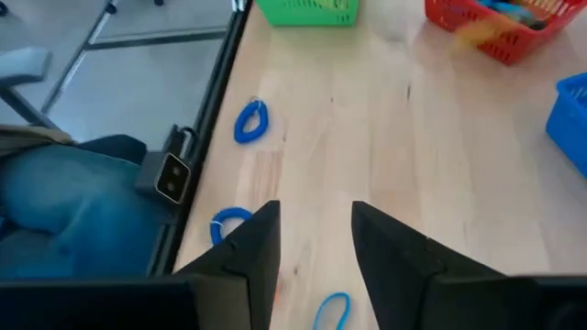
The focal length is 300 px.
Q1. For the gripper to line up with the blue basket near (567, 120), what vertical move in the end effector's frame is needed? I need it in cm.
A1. up 0.1 centimetres

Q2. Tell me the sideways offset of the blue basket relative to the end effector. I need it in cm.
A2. right 22.4 centimetres

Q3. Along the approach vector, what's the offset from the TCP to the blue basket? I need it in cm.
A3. 15.3 centimetres

